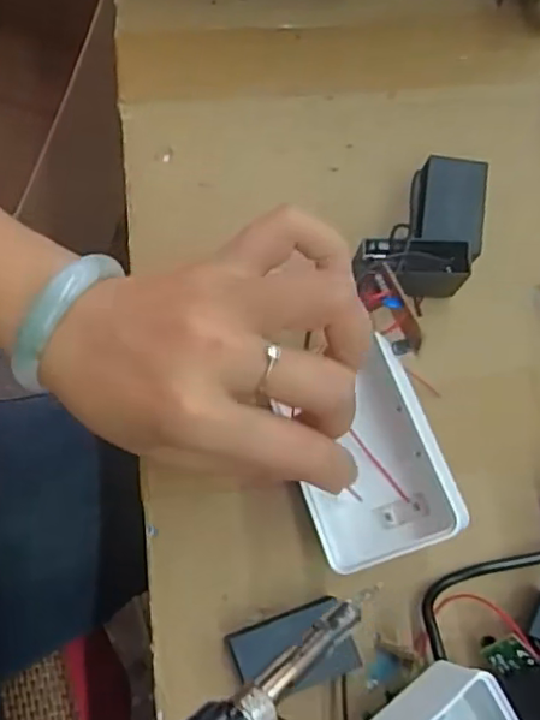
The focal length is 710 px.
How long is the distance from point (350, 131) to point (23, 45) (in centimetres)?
94.8

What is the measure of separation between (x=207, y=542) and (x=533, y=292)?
19.8 centimetres

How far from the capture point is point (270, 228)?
0.252 m

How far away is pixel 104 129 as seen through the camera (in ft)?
3.691

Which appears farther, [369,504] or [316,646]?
[369,504]

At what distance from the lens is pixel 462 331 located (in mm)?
355

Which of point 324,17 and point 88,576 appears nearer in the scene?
point 324,17

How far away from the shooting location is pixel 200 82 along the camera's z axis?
374 millimetres

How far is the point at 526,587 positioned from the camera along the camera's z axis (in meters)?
0.328

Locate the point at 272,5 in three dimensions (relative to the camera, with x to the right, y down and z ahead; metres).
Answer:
(0.000, -0.191, 0.391)

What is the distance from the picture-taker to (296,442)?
9.57 inches

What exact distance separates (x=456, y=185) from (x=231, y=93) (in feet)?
0.405

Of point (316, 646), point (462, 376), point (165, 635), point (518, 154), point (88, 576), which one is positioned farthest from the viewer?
point (88, 576)

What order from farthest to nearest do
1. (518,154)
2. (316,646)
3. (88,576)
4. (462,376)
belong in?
(88,576)
(518,154)
(462,376)
(316,646)

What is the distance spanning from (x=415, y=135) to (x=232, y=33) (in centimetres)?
11.2

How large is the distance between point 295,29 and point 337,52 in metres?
0.026

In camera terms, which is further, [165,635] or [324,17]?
[324,17]

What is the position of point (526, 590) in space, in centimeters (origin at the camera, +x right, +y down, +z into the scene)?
(11.1, 10.1, 32.8)

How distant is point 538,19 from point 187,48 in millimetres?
191

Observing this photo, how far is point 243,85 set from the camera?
14.85 inches

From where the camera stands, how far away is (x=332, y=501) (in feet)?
1.033

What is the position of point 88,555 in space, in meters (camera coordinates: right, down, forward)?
(-0.126, 0.136, 0.480)

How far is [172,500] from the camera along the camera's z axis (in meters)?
0.316
